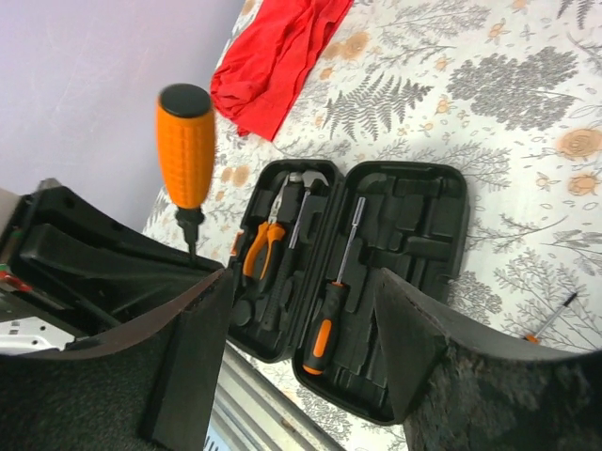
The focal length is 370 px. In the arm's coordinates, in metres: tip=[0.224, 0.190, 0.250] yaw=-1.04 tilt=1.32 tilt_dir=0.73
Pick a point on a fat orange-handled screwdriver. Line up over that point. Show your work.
Fat orange-handled screwdriver: at (184, 112)
Going straight down, the gripper lands at: (474, 328)
Gap right in the picture ≈ -0.022 m
Gap up in the picture ≈ 0.062 m
Picture right, in the arm's axes = (cos(yaw), sin(yaw)) = (cos(-1.04), sin(-1.04)) = (0.506, -0.862)
Picture up, in the arm's axes = (-sin(yaw), cos(yaw)) = (0.862, 0.506)
Move = gap right × picture right + gap up × picture up = -0.022 × (0.506, -0.862) + 0.062 × (0.862, 0.506) = (0.042, 0.050) m
Target = tip + move = (0.224, 0.190) + (0.042, 0.050) = (0.266, 0.240) m
Length of the move = √(0.042² + 0.050²) = 0.065 m
Lined up already (within 0.02 m)? 0.065 ≥ 0.02, so no
